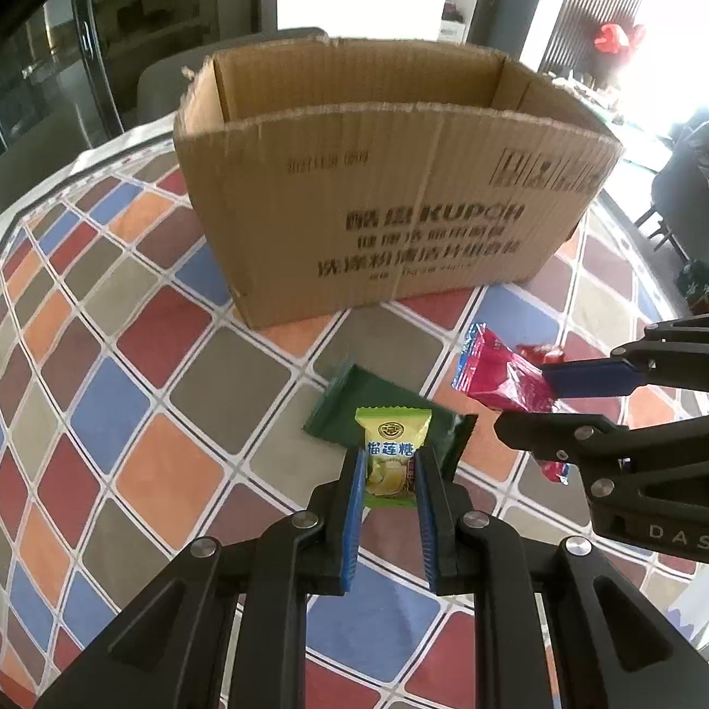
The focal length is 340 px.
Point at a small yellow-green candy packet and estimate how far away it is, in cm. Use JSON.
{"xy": [392, 445], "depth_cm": 12.4}
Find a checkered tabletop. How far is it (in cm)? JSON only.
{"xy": [136, 481], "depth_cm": 16.8}
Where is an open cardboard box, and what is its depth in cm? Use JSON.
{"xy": [393, 218], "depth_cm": 15.4}
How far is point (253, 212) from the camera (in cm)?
12.4
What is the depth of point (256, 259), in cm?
15.2
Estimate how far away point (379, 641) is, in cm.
15.1
